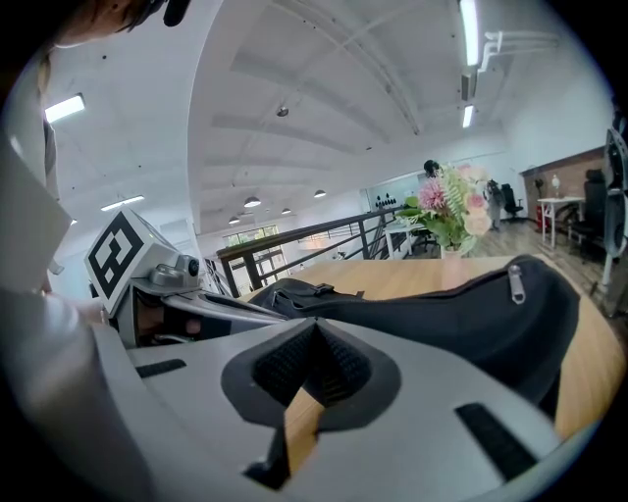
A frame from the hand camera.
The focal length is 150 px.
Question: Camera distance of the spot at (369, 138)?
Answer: 13 ft.

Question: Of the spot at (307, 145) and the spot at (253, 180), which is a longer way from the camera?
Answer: The spot at (253, 180).

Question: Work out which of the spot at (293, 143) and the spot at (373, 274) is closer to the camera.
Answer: The spot at (373, 274).

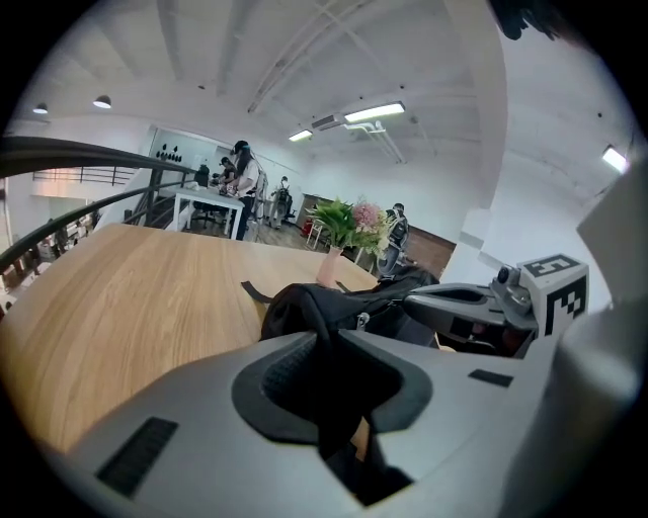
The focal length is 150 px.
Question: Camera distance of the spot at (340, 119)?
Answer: 8 ft.

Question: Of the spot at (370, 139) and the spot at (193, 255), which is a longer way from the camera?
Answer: The spot at (370, 139).

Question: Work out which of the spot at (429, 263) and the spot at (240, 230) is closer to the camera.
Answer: The spot at (240, 230).

